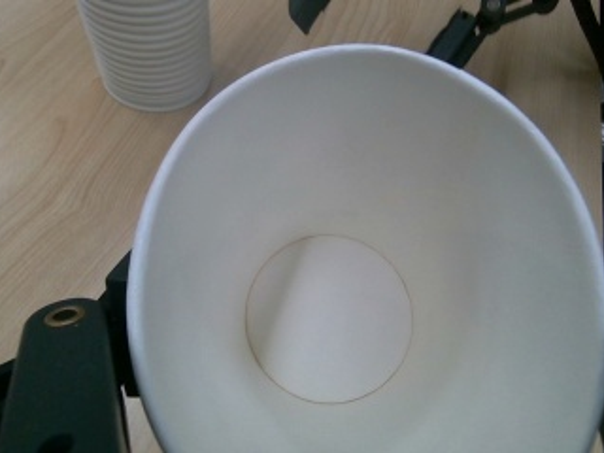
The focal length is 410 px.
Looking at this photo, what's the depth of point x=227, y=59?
Roughly 297 mm
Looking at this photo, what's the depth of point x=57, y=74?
Roughly 267 mm
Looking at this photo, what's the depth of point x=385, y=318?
Roughly 128 mm
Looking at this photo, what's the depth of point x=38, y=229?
Roughly 215 mm
